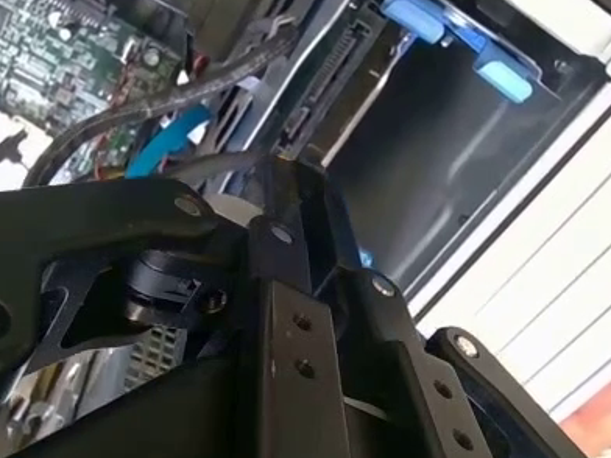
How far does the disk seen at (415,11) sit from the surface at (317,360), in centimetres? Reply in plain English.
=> The 3D distance between the surface at (317,360) and the disk seen at (415,11) comes to 10.2 centimeters.
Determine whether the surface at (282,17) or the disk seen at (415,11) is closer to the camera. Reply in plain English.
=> Between the surface at (282,17) and the disk seen at (415,11), the one closer to the camera is the disk seen at (415,11).
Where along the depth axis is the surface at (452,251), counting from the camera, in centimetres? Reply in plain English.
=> The surface at (452,251) sits 19.3 centimeters from the camera.
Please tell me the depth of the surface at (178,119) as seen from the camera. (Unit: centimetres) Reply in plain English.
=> The photo places the surface at (178,119) at a depth of 23.0 centimeters.
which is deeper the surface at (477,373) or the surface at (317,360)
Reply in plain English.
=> Between the surface at (477,373) and the surface at (317,360), the object deeper in the scene is the surface at (477,373).
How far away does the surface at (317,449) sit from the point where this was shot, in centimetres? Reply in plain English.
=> The range from the camera to the surface at (317,449) is 7.3 centimeters.
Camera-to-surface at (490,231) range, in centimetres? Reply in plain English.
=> Seen from the camera, the surface at (490,231) lies at a depth of 18.7 centimeters.
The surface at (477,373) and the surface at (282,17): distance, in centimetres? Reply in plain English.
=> The surface at (477,373) and the surface at (282,17) are 13.1 centimeters apart.
